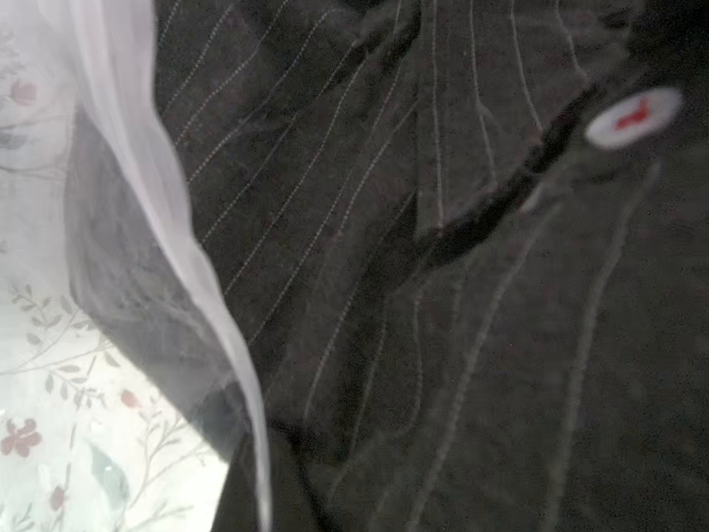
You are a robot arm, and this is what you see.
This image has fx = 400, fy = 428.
How do the spot at column 250, row 484 and the spot at column 42, row 408 compare, which is closer to the camera? Tell me briefly. Answer: Going with the spot at column 250, row 484.
Which one's nearer, the spot at column 103, row 425 or the spot at column 496, row 335? Tell me briefly. Answer: The spot at column 496, row 335 is closer.
Work out how far the spot at column 55, row 506 is from the camera's viewpoint. Report lengths in m. Tell me briefly. Answer: About 0.153 metres.
